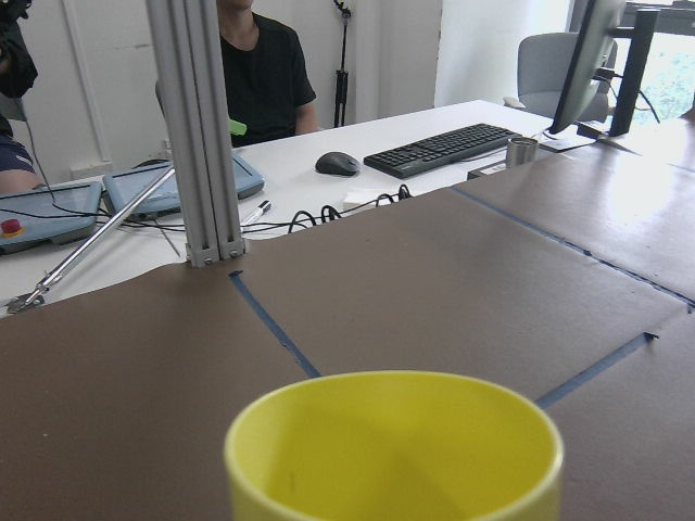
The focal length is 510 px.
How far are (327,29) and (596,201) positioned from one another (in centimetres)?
217.8

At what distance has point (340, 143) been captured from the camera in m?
1.351

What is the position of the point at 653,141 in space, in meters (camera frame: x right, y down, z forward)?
(0.621, -0.248, 1.025)

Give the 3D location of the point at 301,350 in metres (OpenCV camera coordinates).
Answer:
(-0.046, 0.085, 0.497)

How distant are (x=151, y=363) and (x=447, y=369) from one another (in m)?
0.281

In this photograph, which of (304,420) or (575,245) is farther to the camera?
(575,245)

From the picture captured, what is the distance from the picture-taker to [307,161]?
1.236 metres

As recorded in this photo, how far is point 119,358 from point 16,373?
0.093 meters

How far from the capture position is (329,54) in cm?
265.5

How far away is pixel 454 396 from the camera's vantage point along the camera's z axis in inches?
5.71

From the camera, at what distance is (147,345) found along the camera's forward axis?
19.93 inches

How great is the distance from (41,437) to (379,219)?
0.489m

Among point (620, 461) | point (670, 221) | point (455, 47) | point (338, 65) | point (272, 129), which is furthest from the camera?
point (338, 65)

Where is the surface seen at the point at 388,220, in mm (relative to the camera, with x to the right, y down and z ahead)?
(59, -62, 736)

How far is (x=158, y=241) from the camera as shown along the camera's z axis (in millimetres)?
902

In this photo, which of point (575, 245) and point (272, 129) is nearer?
point (575, 245)

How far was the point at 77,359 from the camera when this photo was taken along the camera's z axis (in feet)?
1.609

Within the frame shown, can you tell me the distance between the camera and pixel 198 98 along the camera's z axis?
52.8 cm

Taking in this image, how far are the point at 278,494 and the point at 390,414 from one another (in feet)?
0.130

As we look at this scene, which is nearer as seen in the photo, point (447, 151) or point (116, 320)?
point (116, 320)

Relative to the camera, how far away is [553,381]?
1.492 feet

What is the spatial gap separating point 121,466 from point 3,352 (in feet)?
0.712

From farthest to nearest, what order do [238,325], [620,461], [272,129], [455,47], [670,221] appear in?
[455,47]
[272,129]
[670,221]
[238,325]
[620,461]
